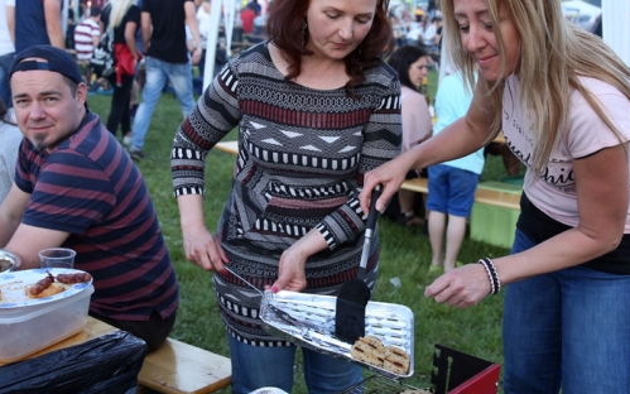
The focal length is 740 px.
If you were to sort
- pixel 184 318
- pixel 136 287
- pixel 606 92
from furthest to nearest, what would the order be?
pixel 184 318
pixel 136 287
pixel 606 92

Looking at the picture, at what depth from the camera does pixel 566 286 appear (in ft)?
6.65

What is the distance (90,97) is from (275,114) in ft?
36.2

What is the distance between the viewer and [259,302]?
225 centimetres

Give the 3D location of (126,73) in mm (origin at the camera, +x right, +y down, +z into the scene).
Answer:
(-2133, -1395, 8441)

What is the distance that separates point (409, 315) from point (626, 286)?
591mm

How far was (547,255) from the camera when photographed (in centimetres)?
180

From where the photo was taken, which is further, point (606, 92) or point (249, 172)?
point (249, 172)

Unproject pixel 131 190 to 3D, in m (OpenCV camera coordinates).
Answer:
(-0.65, -0.02, 2.64)

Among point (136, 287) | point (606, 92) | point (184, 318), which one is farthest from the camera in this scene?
point (184, 318)

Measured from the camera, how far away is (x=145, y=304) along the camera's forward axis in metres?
2.75

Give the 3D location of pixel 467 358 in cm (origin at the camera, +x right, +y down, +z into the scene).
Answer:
(41, 43, 197)

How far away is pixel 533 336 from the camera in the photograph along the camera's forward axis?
2189 millimetres

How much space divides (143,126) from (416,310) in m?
4.52

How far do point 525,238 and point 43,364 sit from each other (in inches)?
54.3

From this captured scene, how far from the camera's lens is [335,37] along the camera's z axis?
6.66 feet

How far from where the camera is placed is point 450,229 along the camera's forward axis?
5.42m

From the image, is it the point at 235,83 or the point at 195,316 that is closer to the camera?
the point at 235,83

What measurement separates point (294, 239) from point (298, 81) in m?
0.46

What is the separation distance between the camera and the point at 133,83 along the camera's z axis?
900cm

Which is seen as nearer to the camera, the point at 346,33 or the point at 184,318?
the point at 346,33

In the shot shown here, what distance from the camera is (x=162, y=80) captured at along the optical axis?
834 cm

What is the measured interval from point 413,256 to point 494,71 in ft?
13.3
